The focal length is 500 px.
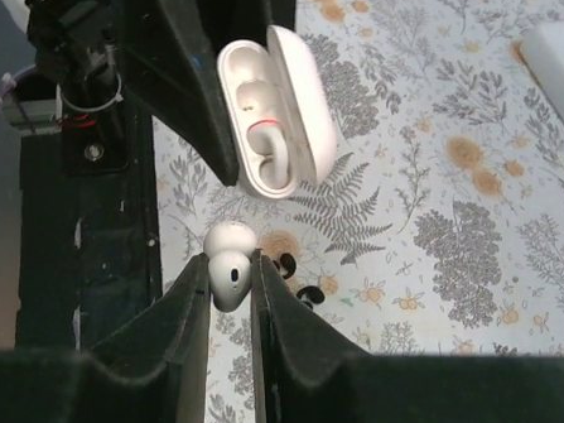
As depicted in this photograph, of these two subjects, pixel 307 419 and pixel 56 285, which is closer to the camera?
pixel 307 419

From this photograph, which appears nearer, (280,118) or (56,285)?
(280,118)

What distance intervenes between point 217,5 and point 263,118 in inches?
2.78

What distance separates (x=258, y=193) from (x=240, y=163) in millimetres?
15

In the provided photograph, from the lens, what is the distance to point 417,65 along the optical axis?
605 mm

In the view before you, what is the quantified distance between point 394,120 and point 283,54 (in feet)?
1.325

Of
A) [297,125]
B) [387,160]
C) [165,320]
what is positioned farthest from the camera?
[387,160]

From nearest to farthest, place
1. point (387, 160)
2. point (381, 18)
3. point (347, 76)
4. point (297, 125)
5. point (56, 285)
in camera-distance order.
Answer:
point (297, 125) → point (56, 285) → point (387, 160) → point (347, 76) → point (381, 18)

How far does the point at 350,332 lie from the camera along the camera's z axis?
18.14 inches

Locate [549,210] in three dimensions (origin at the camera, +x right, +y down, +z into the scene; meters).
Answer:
(0.278, -0.002, 0.541)

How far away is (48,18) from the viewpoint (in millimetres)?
394

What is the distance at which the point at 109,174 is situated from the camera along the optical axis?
19.58 inches

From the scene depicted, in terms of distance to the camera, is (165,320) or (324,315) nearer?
(165,320)

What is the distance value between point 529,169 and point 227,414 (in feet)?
1.332

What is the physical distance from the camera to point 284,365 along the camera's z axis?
71 mm

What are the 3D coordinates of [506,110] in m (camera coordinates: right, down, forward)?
(0.257, -0.117, 0.591)

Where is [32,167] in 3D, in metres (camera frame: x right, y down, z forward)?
(-0.258, -0.046, 0.490)

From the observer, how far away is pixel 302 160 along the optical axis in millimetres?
195

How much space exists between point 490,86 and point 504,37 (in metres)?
0.087

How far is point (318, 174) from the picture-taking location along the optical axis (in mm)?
191

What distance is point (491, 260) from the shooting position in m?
0.509

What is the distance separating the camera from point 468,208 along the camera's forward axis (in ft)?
1.739

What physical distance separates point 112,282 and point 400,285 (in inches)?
10.72
